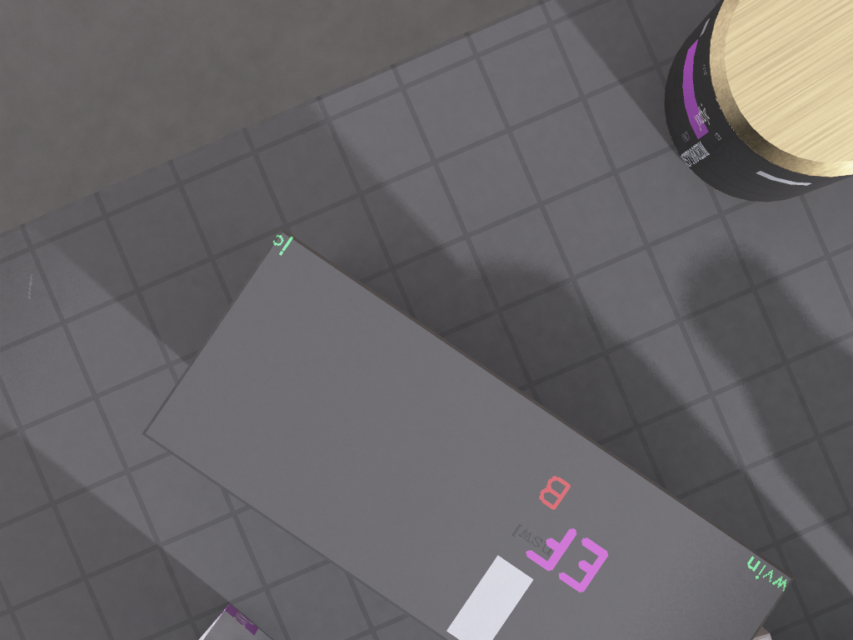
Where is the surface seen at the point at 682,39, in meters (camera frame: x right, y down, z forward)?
(0.096, -0.105, 0.641)

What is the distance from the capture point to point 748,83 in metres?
0.53

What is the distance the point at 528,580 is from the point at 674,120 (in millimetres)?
235

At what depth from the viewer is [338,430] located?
0.44 m

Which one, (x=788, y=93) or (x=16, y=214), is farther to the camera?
(x=16, y=214)

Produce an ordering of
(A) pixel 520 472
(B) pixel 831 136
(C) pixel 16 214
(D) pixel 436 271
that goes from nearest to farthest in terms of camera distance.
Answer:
(A) pixel 520 472 < (B) pixel 831 136 < (D) pixel 436 271 < (C) pixel 16 214

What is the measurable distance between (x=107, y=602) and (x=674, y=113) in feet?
0.90

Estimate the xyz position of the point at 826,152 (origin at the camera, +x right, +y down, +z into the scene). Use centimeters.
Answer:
(12.4, -5.2, 53.0)

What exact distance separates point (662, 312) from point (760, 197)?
5.6 centimetres

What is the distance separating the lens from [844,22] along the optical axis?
0.53 m

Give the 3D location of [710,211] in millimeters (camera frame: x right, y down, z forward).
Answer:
(106, -41, 640)

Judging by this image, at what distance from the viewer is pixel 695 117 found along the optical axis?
22.69 inches

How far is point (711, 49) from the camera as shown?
0.53m

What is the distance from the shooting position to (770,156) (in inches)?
20.99

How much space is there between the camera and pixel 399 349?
439 mm

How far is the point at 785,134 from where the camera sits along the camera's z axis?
0.53 metres

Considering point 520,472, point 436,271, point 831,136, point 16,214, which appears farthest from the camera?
point 16,214

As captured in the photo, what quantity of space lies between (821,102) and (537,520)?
0.579 feet

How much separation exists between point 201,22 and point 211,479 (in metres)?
0.94

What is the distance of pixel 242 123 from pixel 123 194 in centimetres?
70.3

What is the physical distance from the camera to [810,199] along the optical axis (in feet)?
2.10

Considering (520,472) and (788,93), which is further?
(788,93)

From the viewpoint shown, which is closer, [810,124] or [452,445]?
[452,445]
